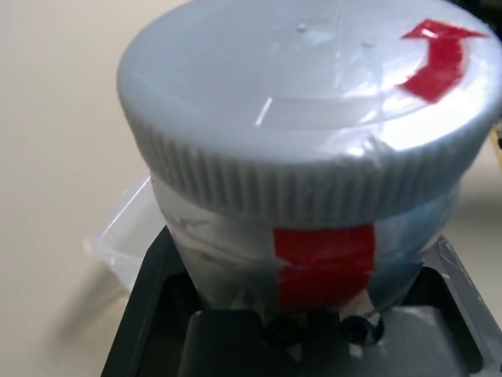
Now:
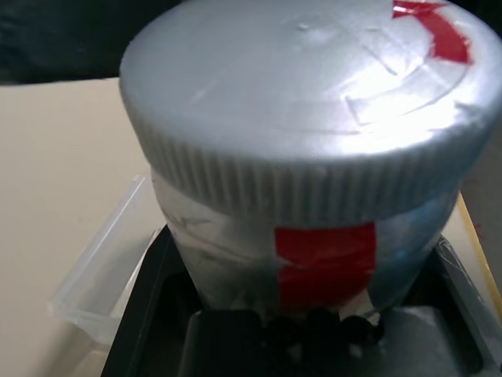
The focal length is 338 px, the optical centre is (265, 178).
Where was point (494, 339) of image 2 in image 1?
on the gripper
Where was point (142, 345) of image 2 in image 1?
on the gripper
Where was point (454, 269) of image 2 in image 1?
on the gripper
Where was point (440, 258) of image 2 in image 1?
on the gripper
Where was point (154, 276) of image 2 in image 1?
on the gripper
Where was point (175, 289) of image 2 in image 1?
on the gripper
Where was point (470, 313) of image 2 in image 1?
on the gripper
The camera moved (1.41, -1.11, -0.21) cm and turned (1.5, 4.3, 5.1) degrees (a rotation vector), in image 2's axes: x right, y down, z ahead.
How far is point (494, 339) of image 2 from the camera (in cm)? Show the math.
Match in image 1: it moves with the camera, so can't triangulate
Depth ~ 6.2 cm
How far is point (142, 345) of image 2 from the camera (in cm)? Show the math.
Match in image 1: it moves with the camera, so can't triangulate
Depth ~ 6.8 cm
